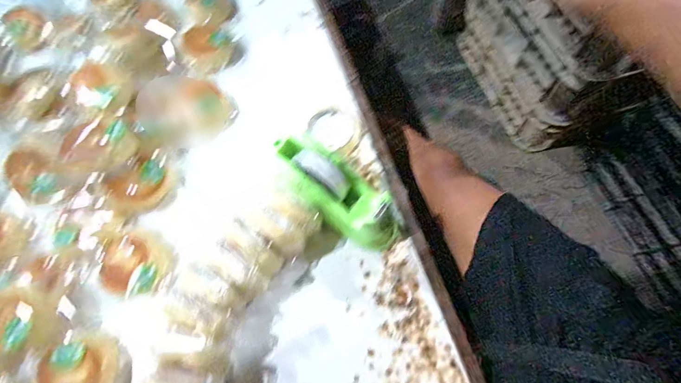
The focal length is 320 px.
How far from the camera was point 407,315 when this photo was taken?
449 millimetres

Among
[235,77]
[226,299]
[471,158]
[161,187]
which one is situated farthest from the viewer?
[471,158]

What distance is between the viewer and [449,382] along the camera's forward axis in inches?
16.43

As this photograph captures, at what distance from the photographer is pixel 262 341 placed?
437 mm

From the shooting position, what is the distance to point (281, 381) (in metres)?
0.427

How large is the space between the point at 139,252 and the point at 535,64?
2.559 feet

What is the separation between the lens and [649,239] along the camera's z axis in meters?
0.642

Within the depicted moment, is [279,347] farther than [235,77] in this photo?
No

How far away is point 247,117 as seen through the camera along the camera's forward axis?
0.591 m

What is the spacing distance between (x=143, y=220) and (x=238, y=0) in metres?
0.491

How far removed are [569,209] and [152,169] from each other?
2.802ft

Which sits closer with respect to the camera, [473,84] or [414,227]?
[414,227]

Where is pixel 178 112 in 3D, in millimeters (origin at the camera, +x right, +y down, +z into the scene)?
(-271, -132, 543)

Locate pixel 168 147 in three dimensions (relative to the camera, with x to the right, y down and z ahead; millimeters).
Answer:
(-281, -72, 531)

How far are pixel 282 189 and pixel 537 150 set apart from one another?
66.1cm

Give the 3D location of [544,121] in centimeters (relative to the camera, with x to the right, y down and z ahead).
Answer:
(42.7, -14.7, 68.0)

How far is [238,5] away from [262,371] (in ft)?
2.227

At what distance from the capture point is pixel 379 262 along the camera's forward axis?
0.472m

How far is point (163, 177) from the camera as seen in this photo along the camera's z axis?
1.698 feet

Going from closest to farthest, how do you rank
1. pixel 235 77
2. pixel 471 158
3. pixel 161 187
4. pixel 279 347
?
1. pixel 279 347
2. pixel 161 187
3. pixel 235 77
4. pixel 471 158

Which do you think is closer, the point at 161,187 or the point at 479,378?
the point at 479,378

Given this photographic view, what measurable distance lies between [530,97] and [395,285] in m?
0.521

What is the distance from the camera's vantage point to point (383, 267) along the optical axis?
18.54 inches
